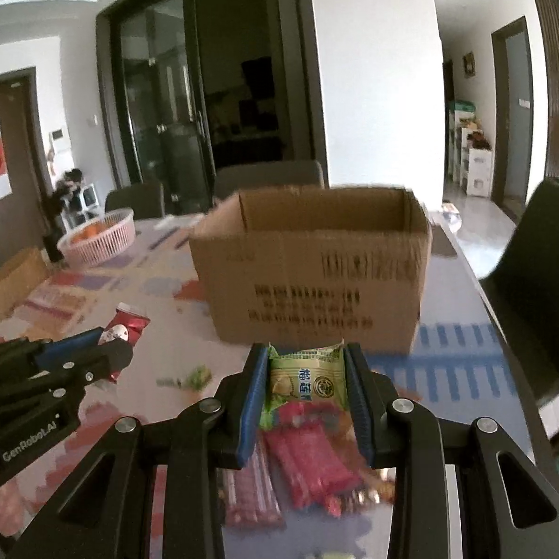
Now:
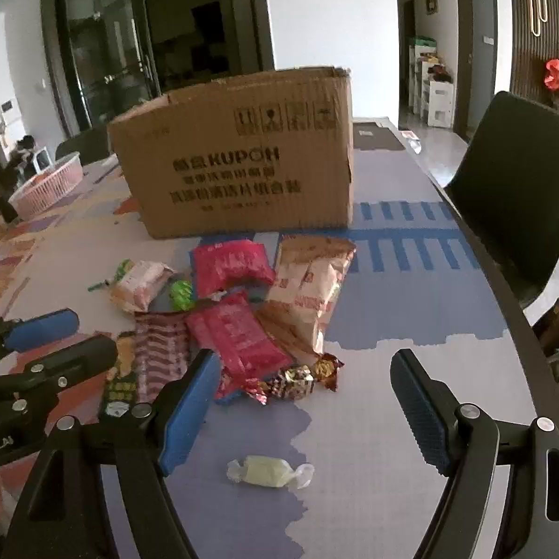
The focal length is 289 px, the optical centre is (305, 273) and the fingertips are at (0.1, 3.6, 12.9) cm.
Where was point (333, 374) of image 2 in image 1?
[393, 493]
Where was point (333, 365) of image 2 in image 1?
[394, 486]
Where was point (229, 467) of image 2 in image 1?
[306, 557]
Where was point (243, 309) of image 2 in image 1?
[321, 437]
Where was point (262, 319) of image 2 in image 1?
[336, 445]
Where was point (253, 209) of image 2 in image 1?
[326, 337]
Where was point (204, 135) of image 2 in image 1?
[289, 269]
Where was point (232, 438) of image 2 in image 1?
[309, 538]
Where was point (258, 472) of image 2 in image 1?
out of view
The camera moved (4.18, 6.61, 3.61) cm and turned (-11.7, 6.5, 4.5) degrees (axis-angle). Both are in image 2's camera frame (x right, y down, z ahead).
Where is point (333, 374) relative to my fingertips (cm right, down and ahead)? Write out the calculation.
Match in image 1: (393, 493)
Lens distortion: too large to triangulate
Estimated depth ≈ 16.8 cm
Right of the camera ≈ 1.7 cm
Down from the camera ≈ 6.2 cm
Offset = (right, down, depth) - fingertips = (1.7, 6.2, 16.8) - (0.1, 3.6, 12.9) = (1.6, 2.6, 3.9) cm
Is that point where the fingertips would close? no
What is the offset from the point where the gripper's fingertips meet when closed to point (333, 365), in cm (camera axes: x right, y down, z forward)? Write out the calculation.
Match in image 1: (394, 486)
Lens distortion: too large to triangulate
Estimated depth ≈ 17.1 cm
Right of the camera ≈ 1.7 cm
Down from the camera ≈ 5.7 cm
Offset = (right, down, depth) - fingertips = (1.7, 5.7, 17.1) - (0.1, 3.6, 12.9) = (1.6, 2.1, 4.2) cm
Is that point where the fingertips would close? no
